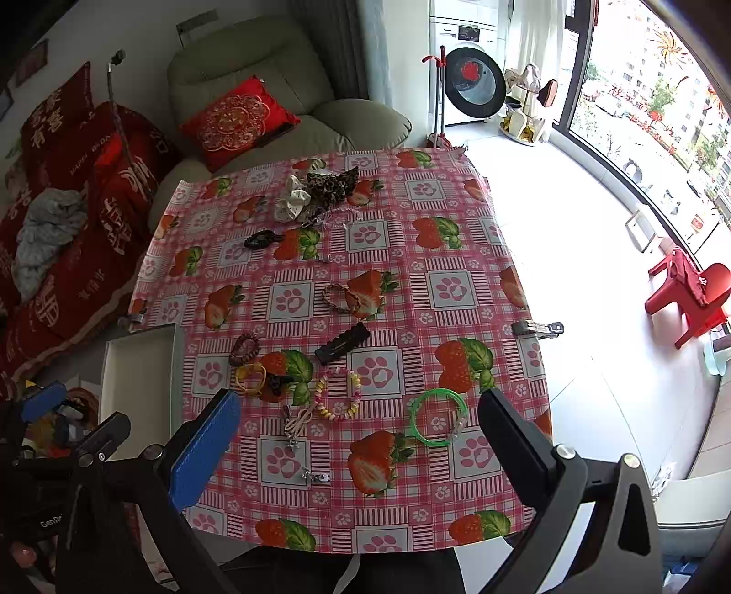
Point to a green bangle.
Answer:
(437,416)

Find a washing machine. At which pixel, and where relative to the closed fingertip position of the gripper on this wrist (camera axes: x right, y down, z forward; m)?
[471, 82], offset (0.754, -1.564, 1.161)

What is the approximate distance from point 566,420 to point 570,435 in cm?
7.0

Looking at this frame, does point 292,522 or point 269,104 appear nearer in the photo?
point 292,522

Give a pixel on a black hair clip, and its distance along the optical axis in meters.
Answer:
(341, 350), 0.389 meters

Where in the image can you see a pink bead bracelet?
(338, 395)

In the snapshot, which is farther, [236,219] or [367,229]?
[236,219]

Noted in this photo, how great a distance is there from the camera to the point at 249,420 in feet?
1.174

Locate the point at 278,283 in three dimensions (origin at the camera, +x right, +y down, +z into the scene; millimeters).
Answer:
(-133, -49, 459)

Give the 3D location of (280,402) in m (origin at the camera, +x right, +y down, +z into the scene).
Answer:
(-0.107, 0.126, 0.367)

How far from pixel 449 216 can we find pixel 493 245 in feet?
0.331

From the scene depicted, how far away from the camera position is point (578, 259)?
1113 mm

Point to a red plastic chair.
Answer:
(690, 297)

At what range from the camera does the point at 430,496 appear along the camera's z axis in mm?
291

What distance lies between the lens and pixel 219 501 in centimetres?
30.2

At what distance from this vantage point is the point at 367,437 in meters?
0.335

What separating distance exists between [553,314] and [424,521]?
1.093 m

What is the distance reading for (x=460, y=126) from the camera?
171.3cm

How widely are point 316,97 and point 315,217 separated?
1.008 metres

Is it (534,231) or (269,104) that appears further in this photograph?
(534,231)

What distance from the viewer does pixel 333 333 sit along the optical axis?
0.408 meters

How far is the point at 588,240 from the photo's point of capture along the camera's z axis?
3.808ft
